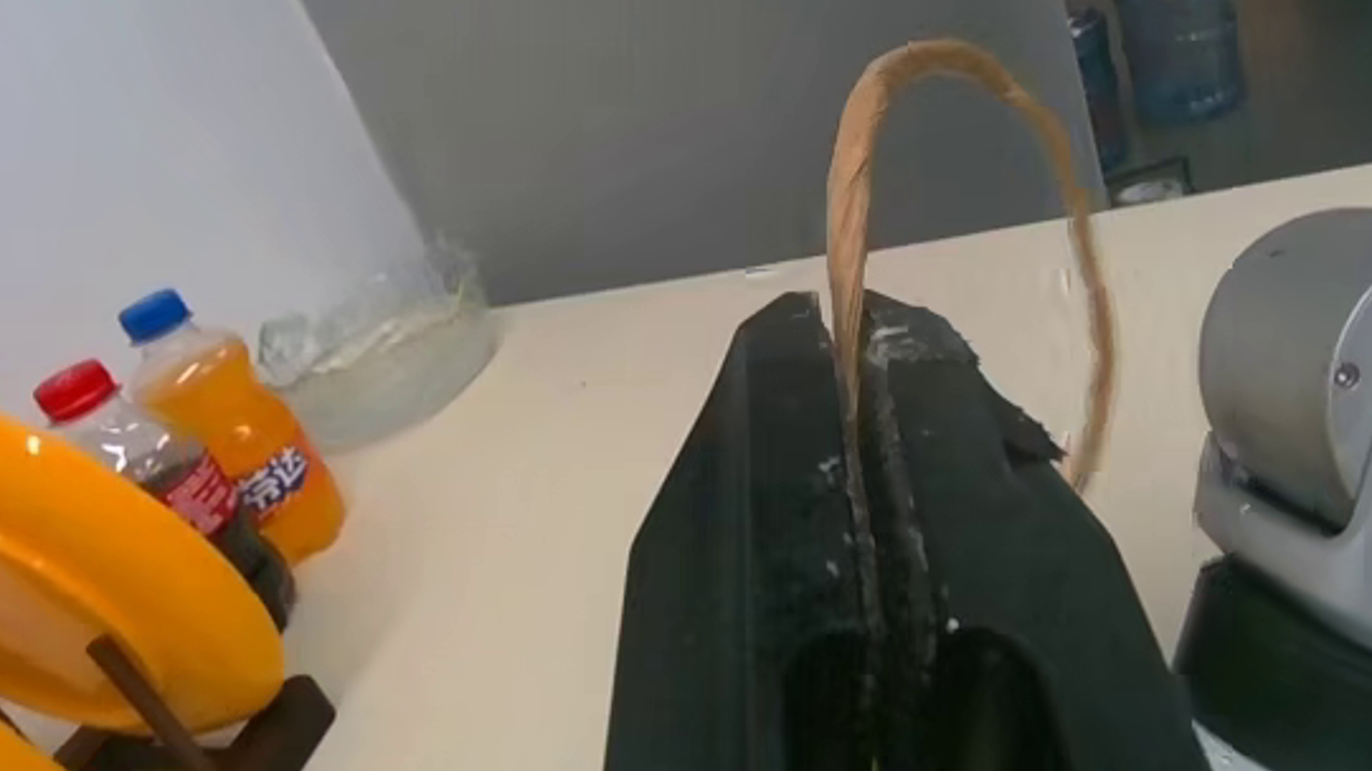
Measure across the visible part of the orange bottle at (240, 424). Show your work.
Physical size ≈ 15.6 cm
Edge pixels: (129, 307), (338, 528)
Size in the image = √((338 - 129)² + (528 - 307)²) = 304 px
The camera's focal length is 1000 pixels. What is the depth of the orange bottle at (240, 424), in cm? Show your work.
Depth = focal length × physical size / size in the image = 1000 × 15.6 / 304 = 51.3 cm
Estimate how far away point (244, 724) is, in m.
0.390
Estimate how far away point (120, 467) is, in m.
0.422
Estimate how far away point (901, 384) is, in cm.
7.4
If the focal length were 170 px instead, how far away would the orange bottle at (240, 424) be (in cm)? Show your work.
Depth = focal length × physical size / size in the image = 170 × 15.6 / 304 = 8.7 cm
